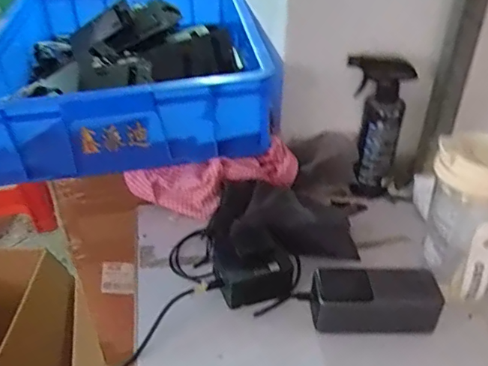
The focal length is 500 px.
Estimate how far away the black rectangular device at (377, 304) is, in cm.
54.4
